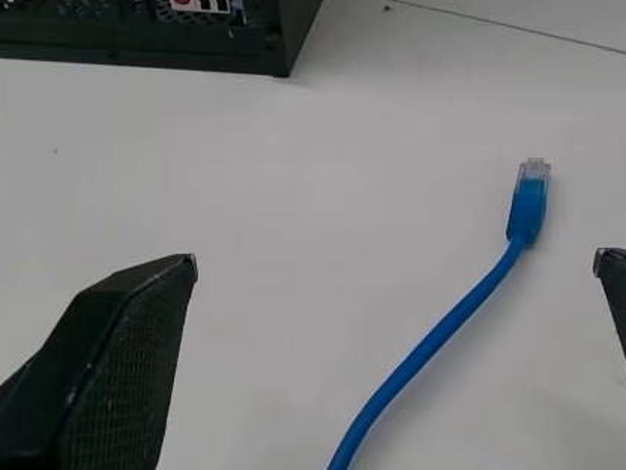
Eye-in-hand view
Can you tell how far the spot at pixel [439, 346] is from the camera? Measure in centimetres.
Around 16.0 cm.
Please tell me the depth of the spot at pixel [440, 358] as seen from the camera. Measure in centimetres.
Maybe 16.4 cm.
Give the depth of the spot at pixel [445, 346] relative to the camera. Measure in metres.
About 0.166 m.
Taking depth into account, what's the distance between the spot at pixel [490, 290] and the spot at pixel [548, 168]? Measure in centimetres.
Roughly 6.5 cm in a straight line.
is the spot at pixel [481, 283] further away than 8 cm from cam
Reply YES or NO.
YES
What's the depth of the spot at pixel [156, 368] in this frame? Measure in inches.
The spot at pixel [156, 368] sits about 3.3 in away.
